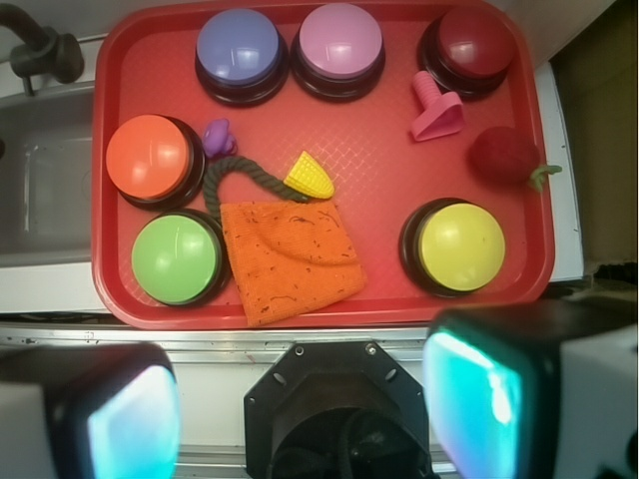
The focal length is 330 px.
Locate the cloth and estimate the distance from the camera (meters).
column 291, row 258, 0.271 m

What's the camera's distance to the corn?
0.272 m

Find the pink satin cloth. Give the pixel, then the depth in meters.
Pink satin cloth not visible

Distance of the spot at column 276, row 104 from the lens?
0.305 m

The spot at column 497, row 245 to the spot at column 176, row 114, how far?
0.304 m

